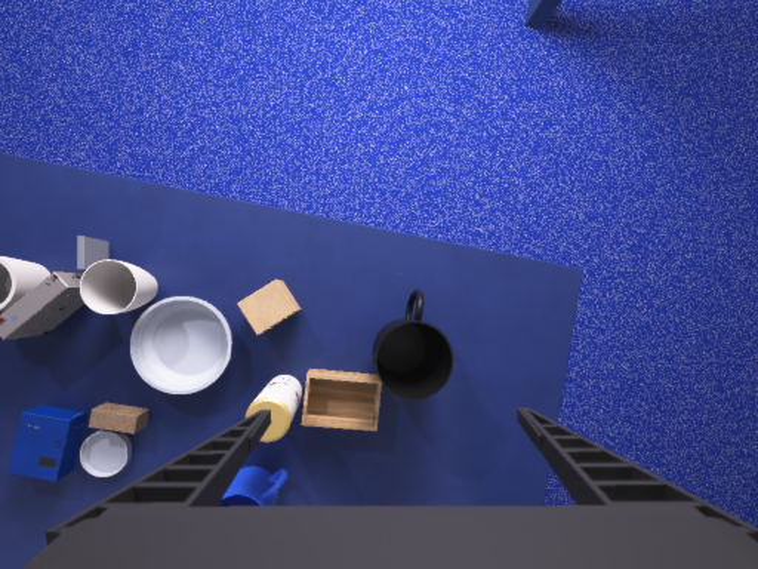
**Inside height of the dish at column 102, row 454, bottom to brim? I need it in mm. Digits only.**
9

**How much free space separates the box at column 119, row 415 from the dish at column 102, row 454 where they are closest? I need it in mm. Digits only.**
11

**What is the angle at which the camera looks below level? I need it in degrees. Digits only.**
85

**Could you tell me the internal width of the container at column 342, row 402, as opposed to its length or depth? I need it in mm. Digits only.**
62

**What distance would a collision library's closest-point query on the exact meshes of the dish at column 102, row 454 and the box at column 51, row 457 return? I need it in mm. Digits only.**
9

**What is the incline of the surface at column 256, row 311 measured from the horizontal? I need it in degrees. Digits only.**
0

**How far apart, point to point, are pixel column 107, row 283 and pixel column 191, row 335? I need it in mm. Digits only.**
129

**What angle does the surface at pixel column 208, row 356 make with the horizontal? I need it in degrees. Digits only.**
1

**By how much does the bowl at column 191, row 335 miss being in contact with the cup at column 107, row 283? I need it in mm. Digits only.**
8

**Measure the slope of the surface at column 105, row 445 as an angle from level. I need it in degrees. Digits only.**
0

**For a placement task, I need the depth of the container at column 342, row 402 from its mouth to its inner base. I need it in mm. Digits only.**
37

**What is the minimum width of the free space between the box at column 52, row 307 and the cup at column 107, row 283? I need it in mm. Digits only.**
19

